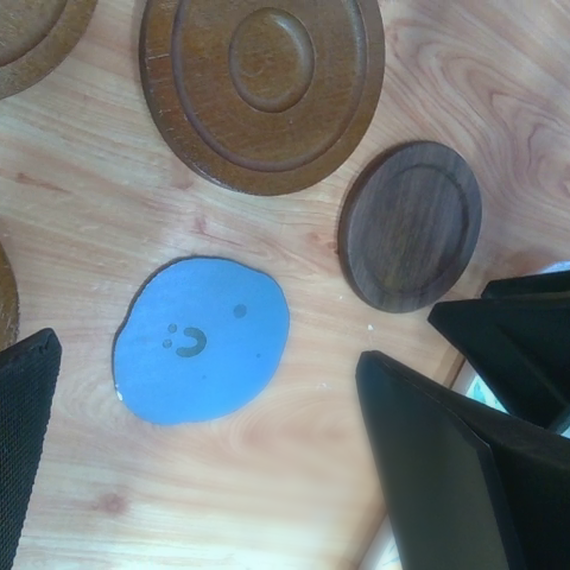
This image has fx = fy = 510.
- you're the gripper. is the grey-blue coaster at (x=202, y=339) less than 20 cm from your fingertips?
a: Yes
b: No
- a
